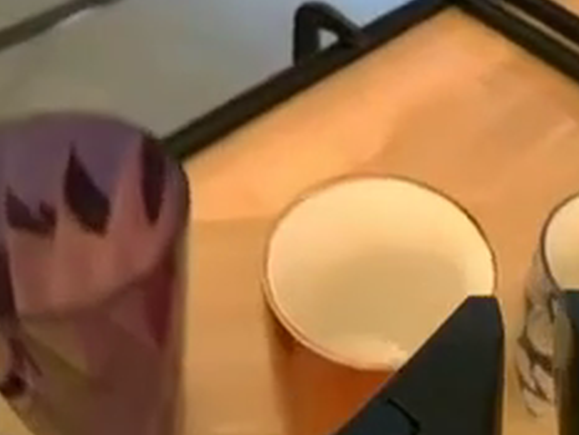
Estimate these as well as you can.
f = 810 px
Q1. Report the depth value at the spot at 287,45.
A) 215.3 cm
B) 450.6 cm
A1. A) 215.3 cm

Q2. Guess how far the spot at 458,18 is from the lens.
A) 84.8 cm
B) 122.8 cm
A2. A) 84.8 cm

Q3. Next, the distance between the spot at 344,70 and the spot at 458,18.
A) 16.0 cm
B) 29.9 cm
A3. A) 16.0 cm

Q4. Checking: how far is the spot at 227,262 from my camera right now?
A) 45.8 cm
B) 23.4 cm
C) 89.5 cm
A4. A) 45.8 cm

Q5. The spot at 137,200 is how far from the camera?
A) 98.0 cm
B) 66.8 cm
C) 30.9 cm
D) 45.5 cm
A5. C) 30.9 cm

